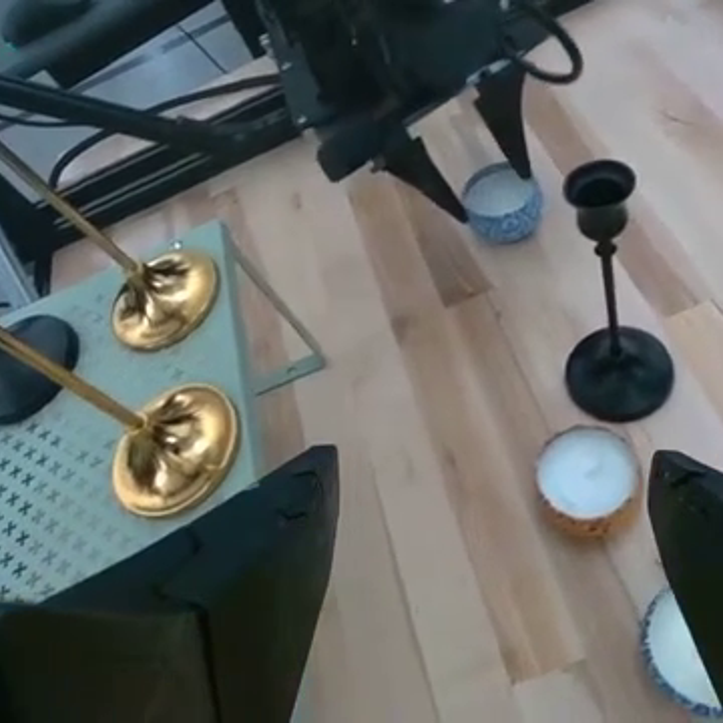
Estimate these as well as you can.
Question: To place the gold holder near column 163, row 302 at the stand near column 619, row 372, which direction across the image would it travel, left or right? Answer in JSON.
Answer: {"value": "right"}

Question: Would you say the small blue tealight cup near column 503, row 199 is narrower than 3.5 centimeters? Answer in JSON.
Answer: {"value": false}

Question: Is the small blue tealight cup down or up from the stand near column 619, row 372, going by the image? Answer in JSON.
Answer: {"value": "up"}

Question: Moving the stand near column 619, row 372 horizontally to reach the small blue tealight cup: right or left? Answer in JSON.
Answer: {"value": "left"}

